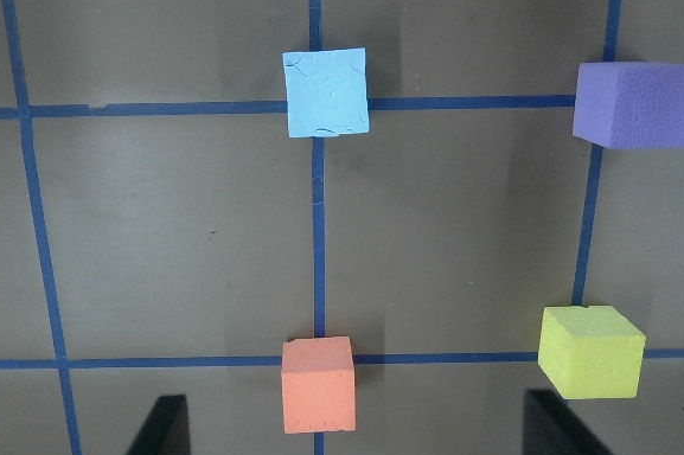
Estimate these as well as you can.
When handing tools across in bottom-to-top image order, which of the yellow cube located at x=589, y=347 or the top blue block located at x=326, y=87 passes over last?
=> the top blue block
Suppose the frame were flipped horizontally; would the top blue block located at x=326, y=87 then be leftward of the purple cube located at x=632, y=104?
=> no
If this photo were mirrored left-to-right, would the top blue block located at x=326, y=87 appear on the right or left of the yellow cube located at x=589, y=347?
=> right
If this shot were displayed unmirrored, unlike a selfie preview, is the orange cube located at x=318, y=366 on the right or left of the purple cube located at x=632, y=104?
=> left
If I add a logo on one half, which half keeps it off the yellow cube located at x=589, y=347, right or left?
=> left
